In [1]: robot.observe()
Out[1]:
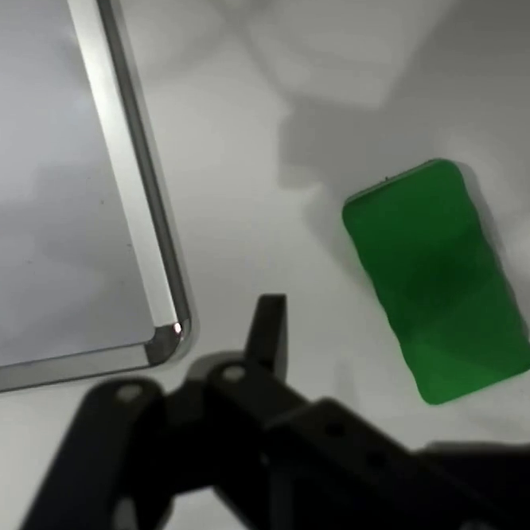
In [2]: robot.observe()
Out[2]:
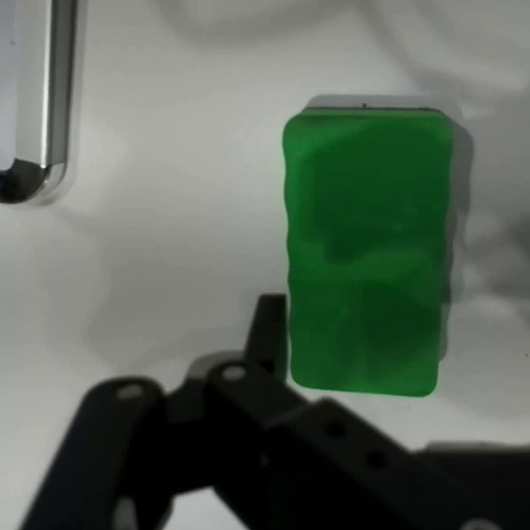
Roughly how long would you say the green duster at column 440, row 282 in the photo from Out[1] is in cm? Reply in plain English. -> I'd guess 10.6cm.
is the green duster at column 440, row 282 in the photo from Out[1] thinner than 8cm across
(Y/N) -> Y
